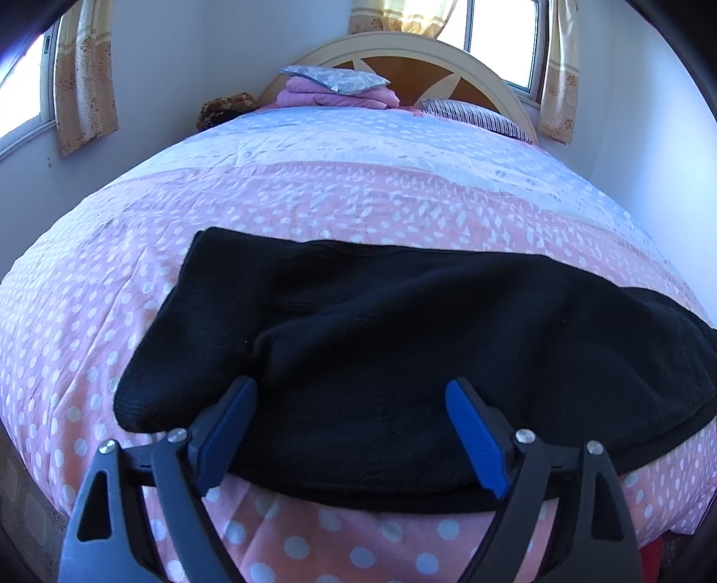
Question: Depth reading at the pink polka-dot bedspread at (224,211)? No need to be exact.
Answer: 24 cm

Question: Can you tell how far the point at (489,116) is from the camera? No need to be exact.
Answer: 106 cm

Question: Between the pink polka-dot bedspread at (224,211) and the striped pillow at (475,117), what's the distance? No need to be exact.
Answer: 144 cm

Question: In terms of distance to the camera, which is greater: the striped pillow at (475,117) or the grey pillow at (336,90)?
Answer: the striped pillow

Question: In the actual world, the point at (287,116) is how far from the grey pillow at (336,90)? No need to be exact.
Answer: 36 cm

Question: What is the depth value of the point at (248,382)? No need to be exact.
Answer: 10 cm

